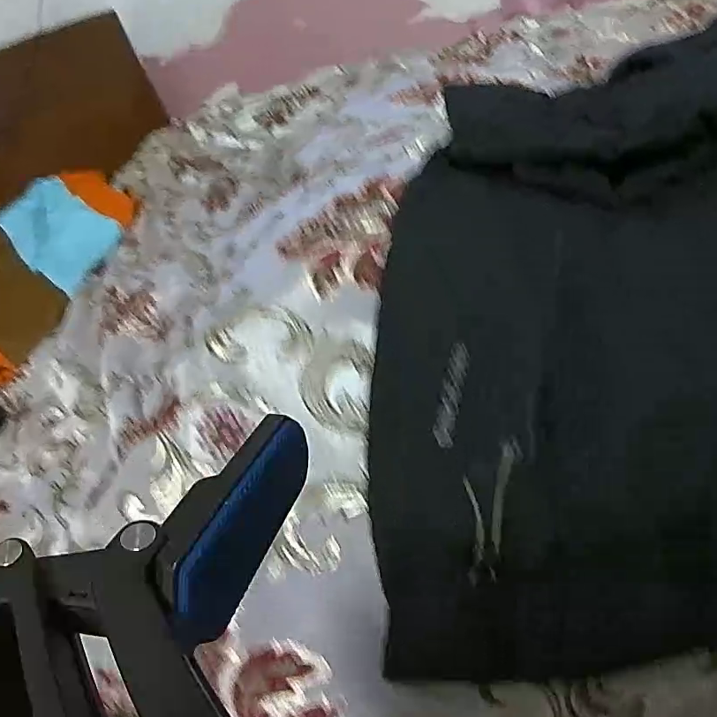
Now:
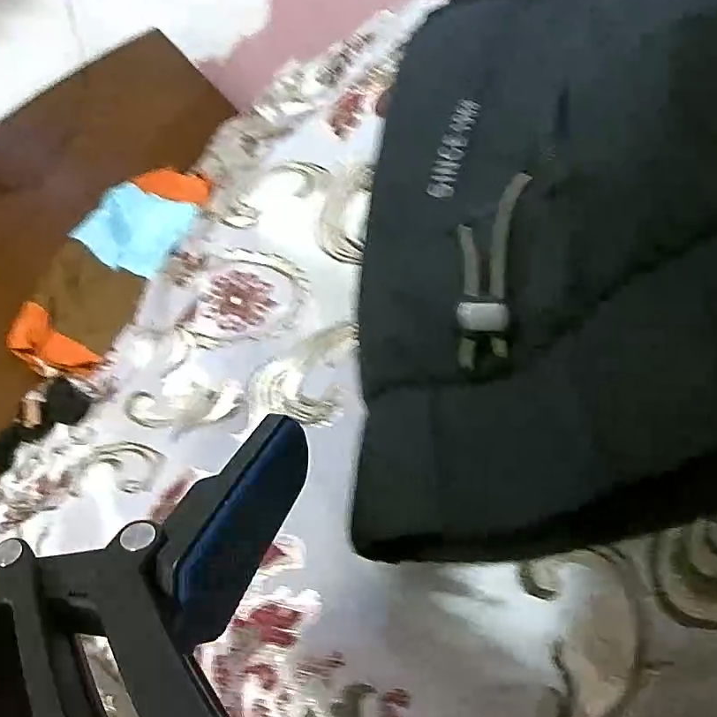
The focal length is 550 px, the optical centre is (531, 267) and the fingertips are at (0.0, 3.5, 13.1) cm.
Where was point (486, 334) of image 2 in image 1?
[487, 567]
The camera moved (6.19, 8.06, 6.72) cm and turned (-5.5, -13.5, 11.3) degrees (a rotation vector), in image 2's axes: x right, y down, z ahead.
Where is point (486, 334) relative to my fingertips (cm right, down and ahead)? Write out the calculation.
In image 1: (487, 567)
Lens distortion: noticeable, but triangulation still works here
With the camera's turn undone = (487, 567) rotated by (5.5, 13.5, -11.3) degrees = (669, 497)
Parallax in x = 669 − 486 = 183 px
Pixels from centre = 669 − 531 = 138 px
Depth = (focal length × move right − pixels from centre × move ahead) ÷ parallax = (550 × 6.19 − 138 × 6.72) ÷ 183 = (3404.5 − 927.36) ÷ 183 = 2477.14 ÷ 183 = 13.5 cm
Right of the camera = (x − centre x) × depth ÷ focal length = (486 − 531) × 13.5 ÷ 550 = -1.1 cm
Down from the camera = (y − centre y) × depth ÷ focal length = (334 − 267) × 13.5 ÷ 550 = 1.6 cm
Offset = (right, down, depth) − fingertips = (-1.1, 1.6, 13.5) − (0.0, 3.5, 13.1) = (-1.1, -1.9, 0.4) cm
Between the fingers? maybe
